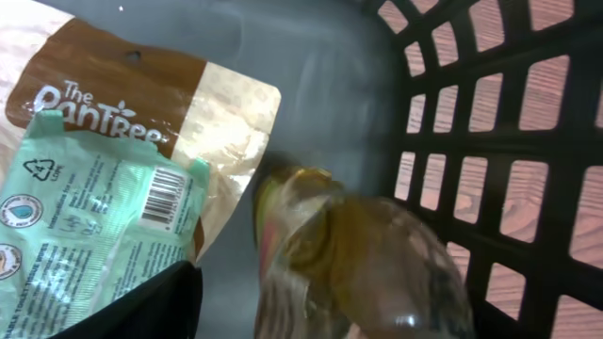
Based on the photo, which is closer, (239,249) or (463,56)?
(463,56)

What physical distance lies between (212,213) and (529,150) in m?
0.14

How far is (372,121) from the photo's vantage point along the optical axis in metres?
0.18

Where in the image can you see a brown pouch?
(141, 85)

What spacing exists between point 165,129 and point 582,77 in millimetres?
162

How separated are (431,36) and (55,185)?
0.581 ft

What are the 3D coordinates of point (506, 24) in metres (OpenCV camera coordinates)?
(0.072, -0.052, 0.107)

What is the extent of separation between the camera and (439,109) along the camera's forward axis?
14.6 centimetres

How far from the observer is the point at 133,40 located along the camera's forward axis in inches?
6.33

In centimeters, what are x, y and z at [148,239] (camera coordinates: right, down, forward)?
(-7.0, 3.1, 13.8)

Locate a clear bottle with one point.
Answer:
[363,268]

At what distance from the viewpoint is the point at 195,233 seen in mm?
157

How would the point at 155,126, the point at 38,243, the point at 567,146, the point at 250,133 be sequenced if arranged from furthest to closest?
the point at 250,133 → the point at 155,126 → the point at 38,243 → the point at 567,146

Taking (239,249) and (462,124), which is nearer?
(462,124)

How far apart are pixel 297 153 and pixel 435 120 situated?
7.6 cm

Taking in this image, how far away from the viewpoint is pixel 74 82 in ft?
0.47

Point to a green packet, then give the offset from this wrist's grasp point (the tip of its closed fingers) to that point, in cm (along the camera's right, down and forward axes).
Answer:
(85, 217), offset (-9.0, -1.4, 3.2)

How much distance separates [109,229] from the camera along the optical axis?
0.432 feet

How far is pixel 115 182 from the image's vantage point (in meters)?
0.14

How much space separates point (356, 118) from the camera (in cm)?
18.0
